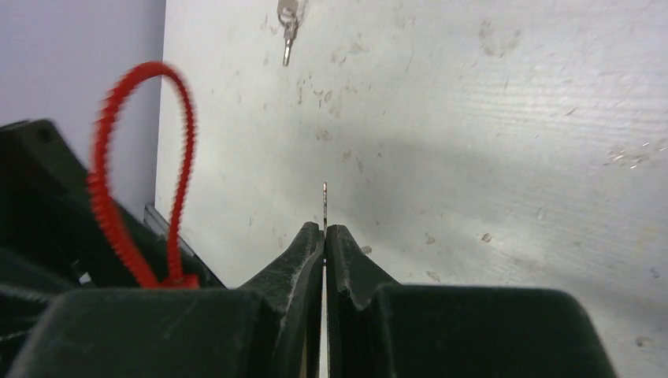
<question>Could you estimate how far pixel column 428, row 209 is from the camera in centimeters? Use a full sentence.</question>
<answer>Looking through the camera, pixel column 428, row 209 is about 22.4 centimetres away.</answer>
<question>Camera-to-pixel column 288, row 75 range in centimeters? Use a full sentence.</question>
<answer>The camera is separated from pixel column 288, row 75 by 33.2 centimetres.</answer>
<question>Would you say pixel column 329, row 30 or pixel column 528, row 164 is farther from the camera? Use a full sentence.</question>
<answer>Checking pixel column 329, row 30 against pixel column 528, row 164, the farther from the camera turns out to be pixel column 329, row 30.</answer>
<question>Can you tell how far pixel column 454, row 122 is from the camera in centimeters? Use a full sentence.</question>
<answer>Pixel column 454, row 122 is at a depth of 20.8 centimetres.</answer>
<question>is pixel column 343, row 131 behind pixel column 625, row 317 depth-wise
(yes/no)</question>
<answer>Yes</answer>
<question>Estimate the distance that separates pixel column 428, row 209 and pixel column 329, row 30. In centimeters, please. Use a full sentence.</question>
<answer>Measured in 3D, the distance from pixel column 428, row 209 to pixel column 329, row 30 is 17.3 centimetres.</answer>
